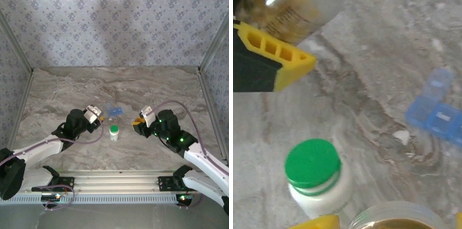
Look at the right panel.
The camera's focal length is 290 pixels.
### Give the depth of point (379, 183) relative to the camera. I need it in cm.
I'd say 30.4cm.

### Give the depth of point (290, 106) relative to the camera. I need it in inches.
Estimated at 15.7in.

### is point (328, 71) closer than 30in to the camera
Yes.

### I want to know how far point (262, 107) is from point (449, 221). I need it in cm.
~27.8cm

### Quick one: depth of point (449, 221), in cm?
Maybe 26.5cm.

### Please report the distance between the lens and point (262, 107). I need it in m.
I'd say 0.406m.

